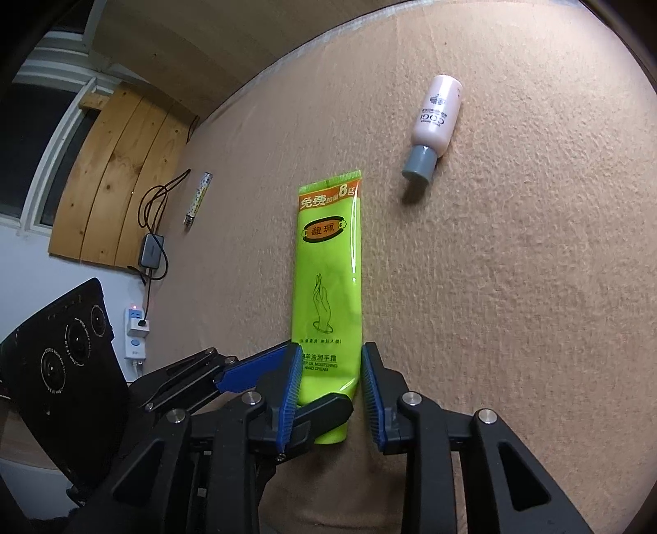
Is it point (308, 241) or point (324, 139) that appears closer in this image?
point (308, 241)

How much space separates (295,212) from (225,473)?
6.45 inches

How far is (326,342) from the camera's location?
0.405 ft

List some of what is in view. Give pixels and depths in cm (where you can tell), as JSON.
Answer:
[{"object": "thin patterned stick", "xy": [199, 196], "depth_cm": 30.1}, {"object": "tube", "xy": [329, 266], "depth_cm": 13.3}, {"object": "wooden panel", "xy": [115, 176]}]

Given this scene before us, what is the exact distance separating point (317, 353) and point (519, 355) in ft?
0.314

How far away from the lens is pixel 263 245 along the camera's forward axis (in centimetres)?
19.4

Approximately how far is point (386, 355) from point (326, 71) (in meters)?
0.263

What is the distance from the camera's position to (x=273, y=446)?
60mm

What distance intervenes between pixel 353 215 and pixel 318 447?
13.9 cm

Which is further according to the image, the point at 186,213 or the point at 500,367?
the point at 186,213

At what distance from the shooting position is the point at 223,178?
0.272m

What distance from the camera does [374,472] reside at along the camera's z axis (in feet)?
0.358

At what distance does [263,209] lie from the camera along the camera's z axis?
20.2 centimetres

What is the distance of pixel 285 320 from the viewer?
0.167 m

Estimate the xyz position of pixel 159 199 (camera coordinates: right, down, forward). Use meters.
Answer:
(-0.389, -0.194, 0.461)

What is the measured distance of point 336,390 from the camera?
11.4cm

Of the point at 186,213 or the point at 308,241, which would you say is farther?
the point at 186,213

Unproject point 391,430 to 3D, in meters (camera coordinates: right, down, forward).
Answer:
(0.018, 0.044, 0.066)
